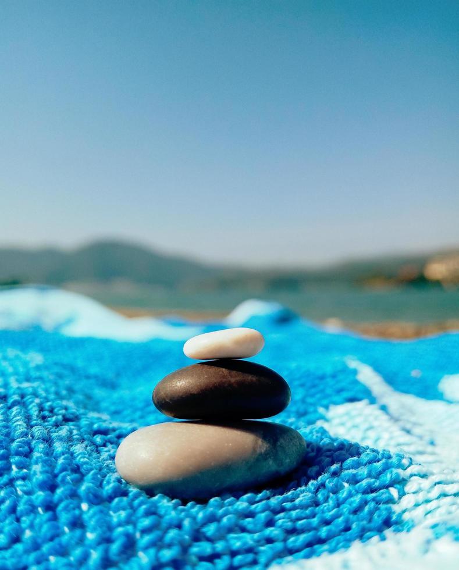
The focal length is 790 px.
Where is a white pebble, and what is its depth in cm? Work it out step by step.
Location: (225, 344)
Edge pixels: (183, 349), (264, 340)
Size in pixels = √((264 - 183)² + (349 - 340)²) = 81 px
Physical size ≈ 2.0 cm
Depth = focal length × physical size / size in pixels = 790 × 2.0 / 81 = 19.5 cm
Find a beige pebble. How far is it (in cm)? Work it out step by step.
Location: (207, 457)
Edge pixels: (115, 462), (303, 450)
Size in pixels = √((303 - 115)² + (462 - 450)²) = 188 px
Physical size ≈ 4.3 cm
Depth = focal length × physical size / size in pixels = 790 × 4.3 / 188 = 18.1 cm
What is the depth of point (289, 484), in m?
0.19
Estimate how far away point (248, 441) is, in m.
0.18
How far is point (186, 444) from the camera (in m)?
0.18
